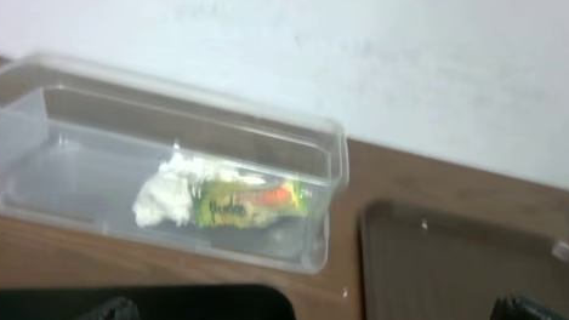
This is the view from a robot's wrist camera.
Of the surface at <410, 146> and the surface at <271, 295>, the more remote from the camera is the surface at <410, 146>.
In the depth comparison of the surface at <273, 212> and the surface at <516, 22>, the closer one is the surface at <273, 212>.
The distance between the lens and the surface at <408, 301> is 35.9 centimetres.
The surface at <60, 172> appears at a camera distance of 34.4 centimetres.
The surface at <274, 21> has a depth from the camera of 56.7 centimetres.
From the surface at <516, 22> to the surface at <274, 21> it is 33.8 centimetres.
A string stretched from the surface at <273, 212> to the surface at <271, 295> would measure 8.3 centimetres.
